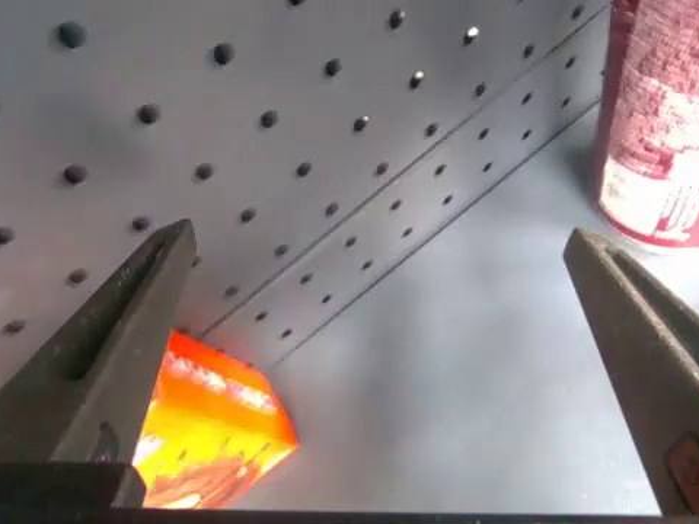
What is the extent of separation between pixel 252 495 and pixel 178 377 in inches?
3.23

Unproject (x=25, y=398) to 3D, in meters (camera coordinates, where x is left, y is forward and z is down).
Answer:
(0.050, 0.073, 0.021)

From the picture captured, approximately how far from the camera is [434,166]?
0.643ft

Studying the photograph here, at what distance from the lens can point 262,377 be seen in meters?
0.220

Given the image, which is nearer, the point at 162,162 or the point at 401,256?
the point at 162,162

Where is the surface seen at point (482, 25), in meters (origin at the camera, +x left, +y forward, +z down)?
(-0.044, 0.160, -0.079)

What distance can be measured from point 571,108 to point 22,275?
0.228 meters

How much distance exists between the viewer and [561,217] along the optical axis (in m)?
0.225

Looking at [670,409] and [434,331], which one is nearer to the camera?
[670,409]

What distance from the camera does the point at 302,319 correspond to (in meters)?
0.215

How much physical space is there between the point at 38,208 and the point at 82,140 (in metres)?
0.022

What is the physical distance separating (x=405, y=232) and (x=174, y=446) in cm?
12.8

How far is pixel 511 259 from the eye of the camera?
8.75 inches

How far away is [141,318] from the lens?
9.3cm

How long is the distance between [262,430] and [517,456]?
100 millimetres

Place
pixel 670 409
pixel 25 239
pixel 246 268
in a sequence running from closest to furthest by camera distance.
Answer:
pixel 670 409 → pixel 25 239 → pixel 246 268

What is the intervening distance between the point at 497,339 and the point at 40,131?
180 mm

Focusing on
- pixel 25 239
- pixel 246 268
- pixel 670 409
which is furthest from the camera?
pixel 246 268

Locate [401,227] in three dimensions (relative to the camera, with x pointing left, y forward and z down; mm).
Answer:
(-23, 212, -15)

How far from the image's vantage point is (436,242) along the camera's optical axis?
23.4 centimetres

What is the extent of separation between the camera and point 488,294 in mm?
218

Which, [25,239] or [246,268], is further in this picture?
[246,268]

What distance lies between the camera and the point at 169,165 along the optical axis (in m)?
0.131
